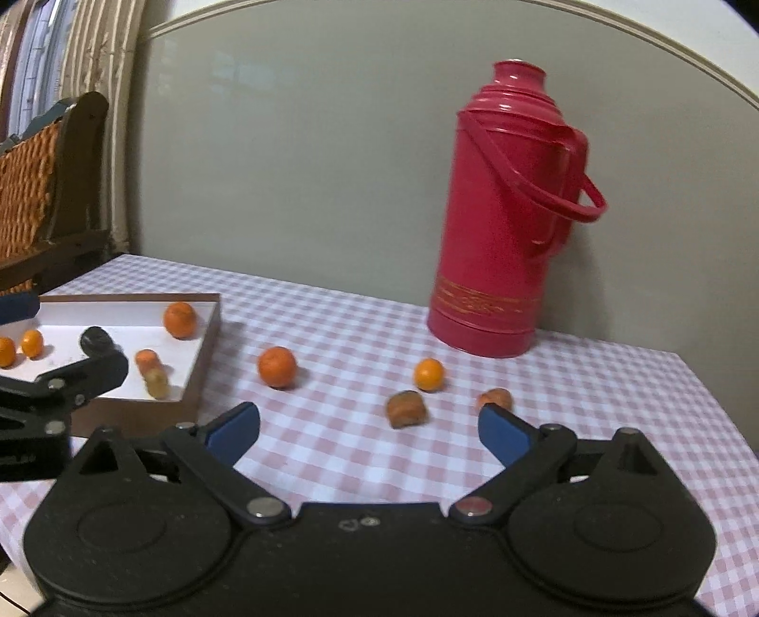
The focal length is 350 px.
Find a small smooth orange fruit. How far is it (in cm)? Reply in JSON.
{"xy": [278, 367], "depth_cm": 31.3}
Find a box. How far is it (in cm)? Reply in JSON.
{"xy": [133, 318], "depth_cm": 37.9}
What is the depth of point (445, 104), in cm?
44.8
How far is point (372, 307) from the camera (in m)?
0.519
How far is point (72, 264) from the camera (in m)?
0.550
